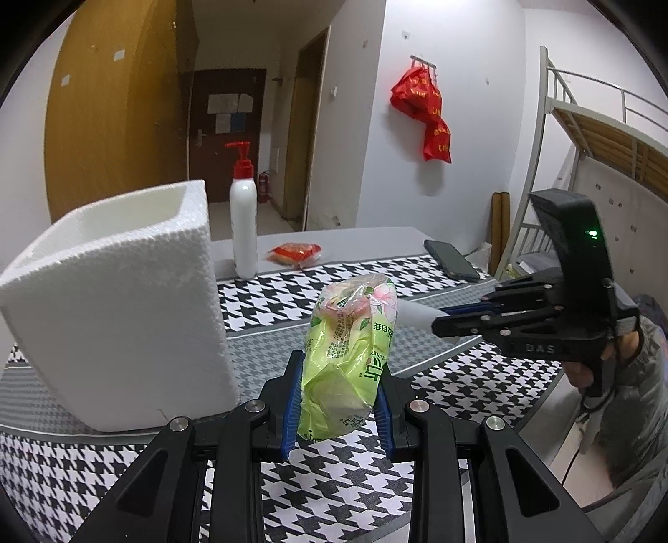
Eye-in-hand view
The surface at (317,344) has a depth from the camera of 4.5 inches.
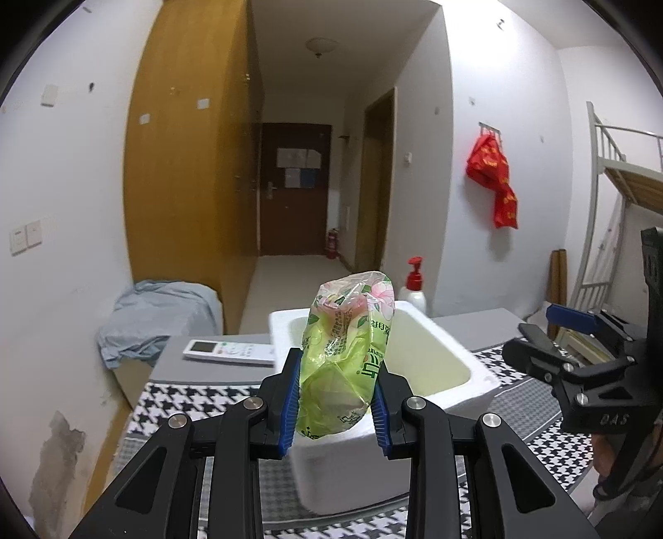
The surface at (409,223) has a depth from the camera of 70.4 inches.
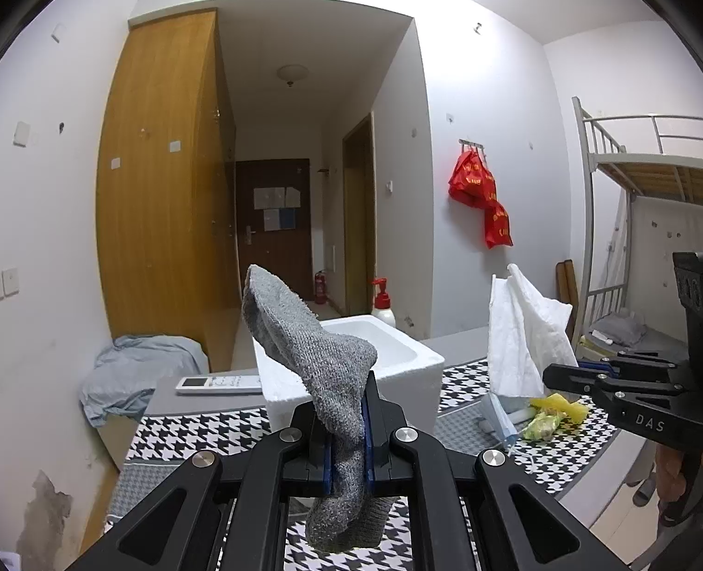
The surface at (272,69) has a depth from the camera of 77.8 inches.
